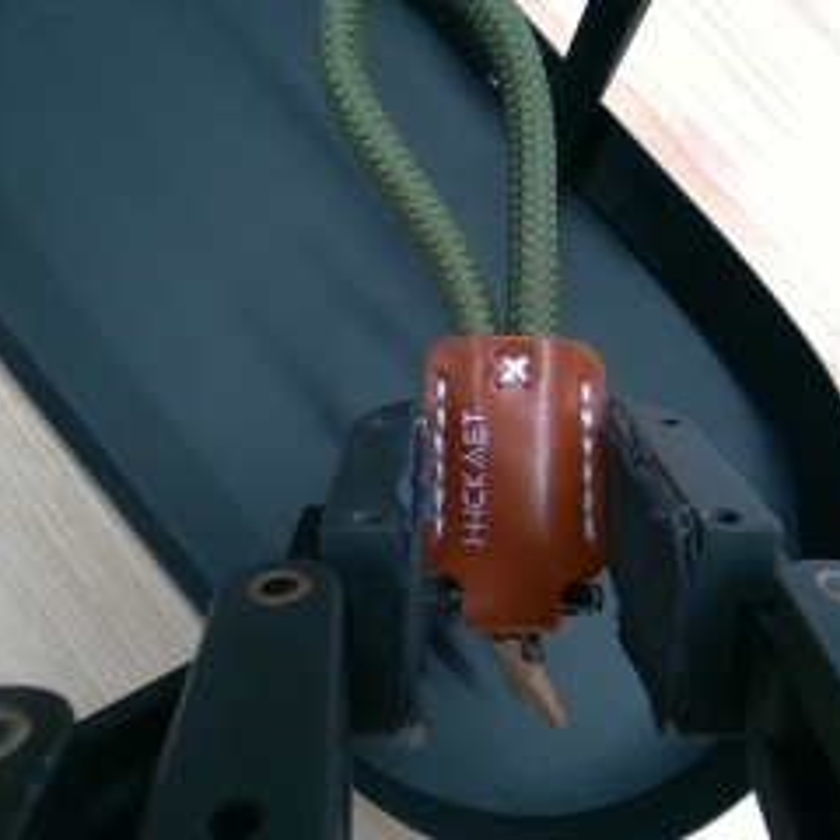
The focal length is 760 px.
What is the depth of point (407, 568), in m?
0.077
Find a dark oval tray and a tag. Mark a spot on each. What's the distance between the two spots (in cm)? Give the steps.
Dark oval tray: at (127, 197), depth ≈ 20.5 cm
Tag: at (516, 386), depth ≈ 9.2 cm
Difference across the image ≈ 11.0 cm
Depth difference = 20.5 - 9.2 = 11.3 cm
Straight-line distance = √(difference across the image² + depth difference²) = √(11.0² + 11.3²) = 15.8 cm
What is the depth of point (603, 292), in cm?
21.6
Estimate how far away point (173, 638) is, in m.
0.184
